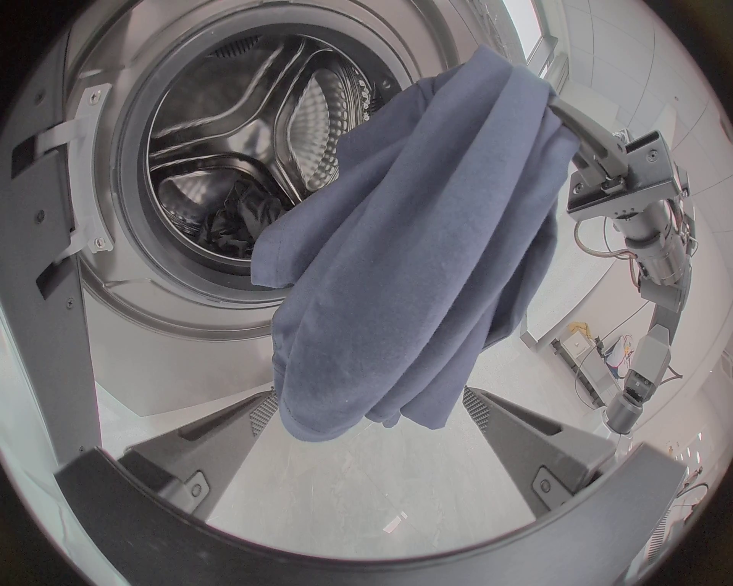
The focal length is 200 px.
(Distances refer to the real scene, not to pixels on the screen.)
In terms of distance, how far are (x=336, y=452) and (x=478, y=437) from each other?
0.536 metres

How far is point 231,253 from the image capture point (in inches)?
10.95

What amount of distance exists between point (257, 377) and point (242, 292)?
26.2 cm

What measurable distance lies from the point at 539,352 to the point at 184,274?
227.3cm

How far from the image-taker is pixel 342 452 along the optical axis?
0.395m

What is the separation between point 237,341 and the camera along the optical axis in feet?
0.866

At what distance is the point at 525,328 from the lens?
145.4cm

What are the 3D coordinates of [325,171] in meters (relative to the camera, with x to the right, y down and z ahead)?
(-0.104, -0.314, 0.457)

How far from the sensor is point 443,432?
540mm

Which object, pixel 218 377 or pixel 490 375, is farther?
pixel 490 375

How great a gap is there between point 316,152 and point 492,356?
4.232ft

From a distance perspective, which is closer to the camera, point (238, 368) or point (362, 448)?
point (238, 368)

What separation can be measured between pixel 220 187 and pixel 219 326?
294 millimetres

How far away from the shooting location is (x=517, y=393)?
866 mm

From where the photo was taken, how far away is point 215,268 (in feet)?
0.706

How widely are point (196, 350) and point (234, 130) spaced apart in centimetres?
38.4

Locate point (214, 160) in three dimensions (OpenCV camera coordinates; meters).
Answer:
(-0.297, -0.260, 0.284)

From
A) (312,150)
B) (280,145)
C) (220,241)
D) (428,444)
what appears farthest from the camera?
(428,444)

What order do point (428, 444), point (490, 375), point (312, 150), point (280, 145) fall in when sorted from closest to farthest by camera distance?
1. point (280, 145)
2. point (312, 150)
3. point (428, 444)
4. point (490, 375)

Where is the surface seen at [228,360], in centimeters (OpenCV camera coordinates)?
(-23.0, 11.4, 28.2)

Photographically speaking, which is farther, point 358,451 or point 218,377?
point 358,451

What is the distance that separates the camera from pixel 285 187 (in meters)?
0.421

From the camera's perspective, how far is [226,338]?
9.66 inches
